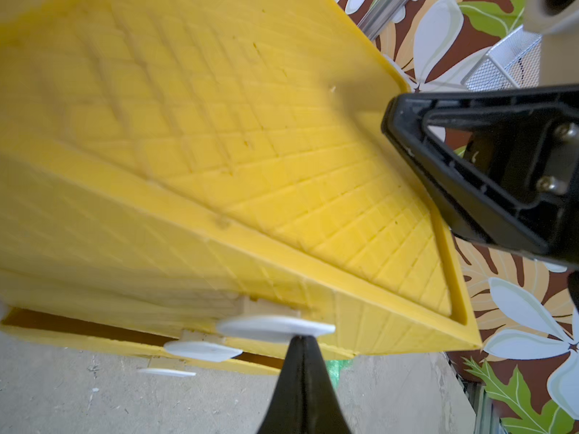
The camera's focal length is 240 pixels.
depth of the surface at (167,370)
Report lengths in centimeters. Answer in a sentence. The estimated depth of the surface at (167,370) from the camera is 21 centimeters.
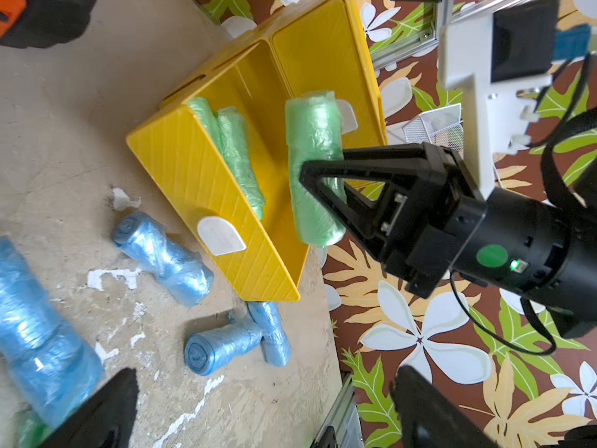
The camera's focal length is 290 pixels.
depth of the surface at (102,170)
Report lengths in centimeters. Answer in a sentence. The estimated depth of the surface at (102,170) from the camera is 25 centimeters.
